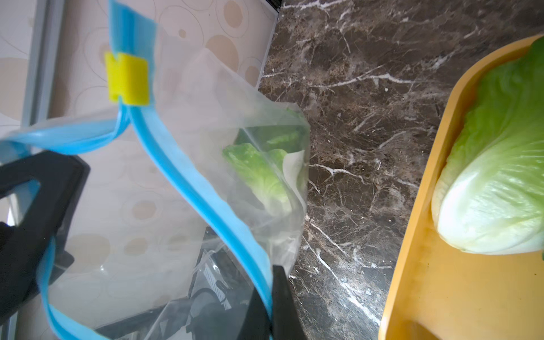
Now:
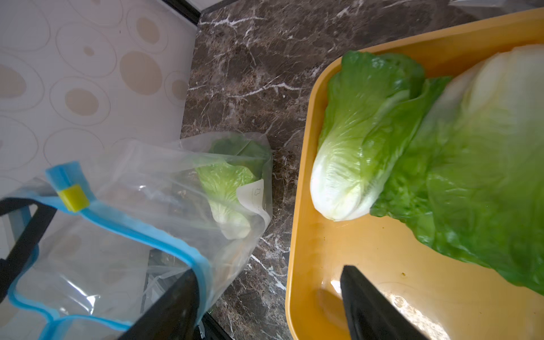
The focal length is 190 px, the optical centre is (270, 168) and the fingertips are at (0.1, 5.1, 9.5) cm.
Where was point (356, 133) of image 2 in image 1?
out of view
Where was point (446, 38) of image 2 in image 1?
out of view
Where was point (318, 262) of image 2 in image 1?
[417, 291]
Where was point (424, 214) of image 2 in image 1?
out of view
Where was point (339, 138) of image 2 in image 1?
[517, 151]
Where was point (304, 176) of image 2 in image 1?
[427, 189]
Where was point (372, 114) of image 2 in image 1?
out of view
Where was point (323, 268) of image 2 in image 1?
[422, 299]
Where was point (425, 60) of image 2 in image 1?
out of view
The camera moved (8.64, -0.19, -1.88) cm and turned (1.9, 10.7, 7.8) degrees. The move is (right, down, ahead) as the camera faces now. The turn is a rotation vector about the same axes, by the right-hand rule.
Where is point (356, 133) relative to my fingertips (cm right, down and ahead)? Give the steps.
Match in image 1: out of view, so can't triangulate
Depth: about 18.9 cm
Right of the camera: about 8.5 cm
Down from the camera: about -3.3 cm
From the fingertips = (right, down, depth) - fingertips = (8.5, -3.3, 18.9) - (0.1, 5.1, 9.5) = (8.4, -8.4, 9.4) cm
If I closed now, would that point be between the fingertips? no
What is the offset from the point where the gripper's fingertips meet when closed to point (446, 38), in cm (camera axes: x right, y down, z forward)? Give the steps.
Match in image 1: out of view, so can't triangulate
Depth: about 17.9 cm
Right of the camera: about 16.6 cm
Down from the camera: about -11.5 cm
From the fingertips = (right, down, depth) - fingertips = (16.6, -11.5, 17.9) - (0.1, 5.1, 9.5) = (16.5, -16.6, 8.4) cm
If I closed now, would that point be between the fingertips? no
